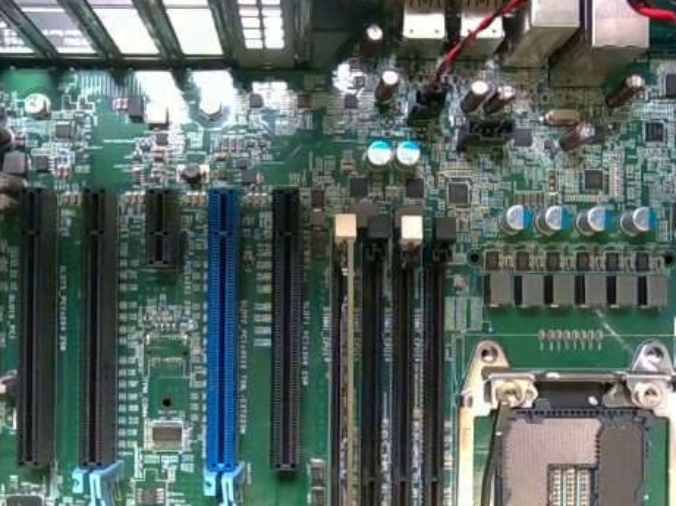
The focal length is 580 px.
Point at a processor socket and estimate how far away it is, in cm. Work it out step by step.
Position in the image: (577, 495)
Edges: (498, 497), (642, 498)
Span in pixels = sqrt((642 - 498)**2 + (498 - 497)**2) = 144 px
Actual span ~ 4.9 cm
Distance = focal length * actual span / span in pixels = 580 * 4.9 / 144 = 19.7 cm
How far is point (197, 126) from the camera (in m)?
0.194
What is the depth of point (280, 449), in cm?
18.8
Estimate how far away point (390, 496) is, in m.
0.191
